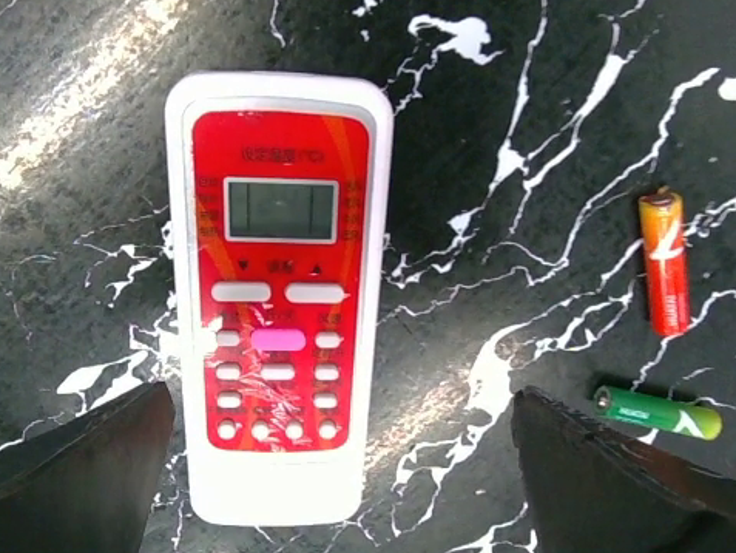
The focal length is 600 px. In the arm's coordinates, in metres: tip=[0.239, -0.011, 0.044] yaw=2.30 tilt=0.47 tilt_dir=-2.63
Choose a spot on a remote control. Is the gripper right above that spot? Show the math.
Remote control: at (278, 315)
Going straight down, the gripper lands at: (332, 364)
Gap right in the picture ≈ -0.014 m
Gap up in the picture ≈ 0.014 m
Picture right, in the arm's axes = (cos(yaw), sin(yaw)) = (cos(2.30), sin(2.30)) = (-0.666, 0.746)
Picture up, in the arm's axes = (-sin(yaw), cos(yaw)) = (-0.746, -0.666)
Move = gap right · picture right + gap up · picture up = -0.014 · (-0.666, 0.746) + 0.014 · (-0.746, -0.666) = (-0.001, -0.020) m
New position = tip + move = (0.239, -0.011) + (-0.001, -0.020) = (0.238, -0.031) m
Length of the move = √((-0.001)² + (-0.020)²) = 0.02002 m
Lined up (within 0.02 m)? 0.02002 ≥ 0.02, so no
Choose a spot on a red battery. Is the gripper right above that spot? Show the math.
Red battery: at (664, 263)
Going straight down, the gripper lands at: (332, 364)
Gap right in the picture ≈ 0.096 m
Gap up in the picture ≈ 0.024 m
Picture right, in the arm's axes = (cos(yaw), sin(yaw)) = (cos(2.30), sin(2.30)) = (-0.666, 0.746)
Picture up, in the arm's axes = (-sin(yaw), cos(yaw)) = (-0.746, -0.666)
Move = gap right · picture right + gap up · picture up = 0.096 · (-0.666, 0.746) + 0.024 · (-0.746, -0.666) = (-0.082, 0.056) m
New position = tip + move = (0.239, -0.011) + (-0.082, 0.056) = (0.157, 0.045) m
Length of the move = √((-0.082)² + 0.056²) = 0.099 m
Lined up (within 0.02 m)? 0.099 ≥ 0.02, so no
